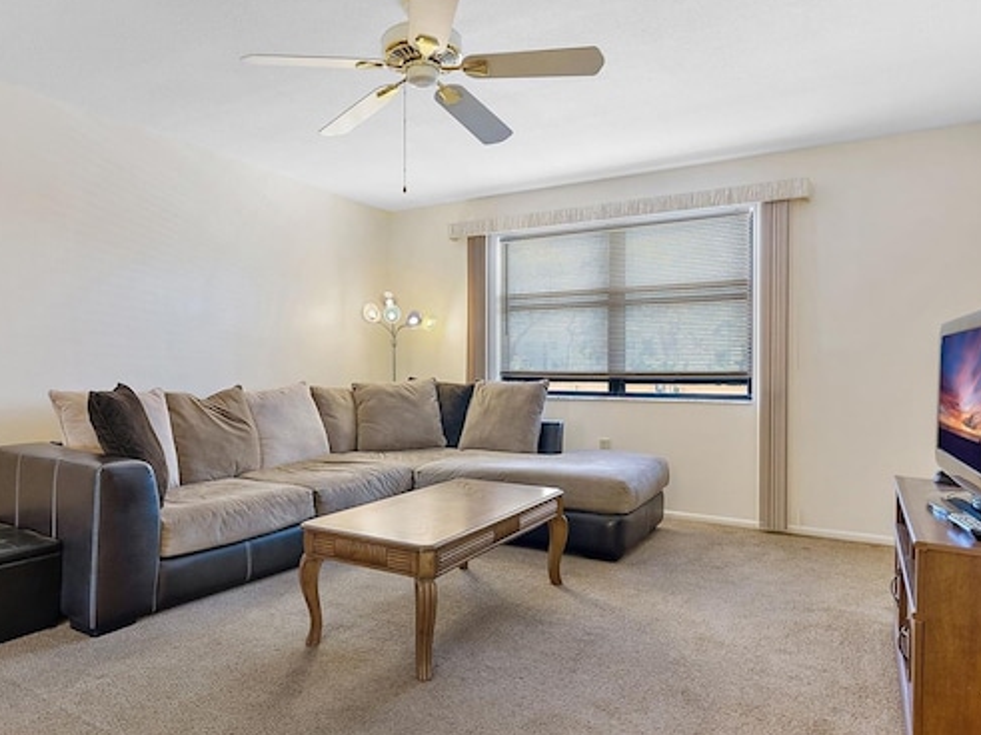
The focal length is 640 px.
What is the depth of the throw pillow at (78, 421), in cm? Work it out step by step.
Edges: (68, 390), (82, 451)
Actual span ≈ 29.6 cm
Span in pixels = √((82 − 68)² + (451 − 390)²) = 63 px
Distance = focal length × actual span ÷ span in pixels = 640 × 29.6 ÷ 63 = 300.7 cm
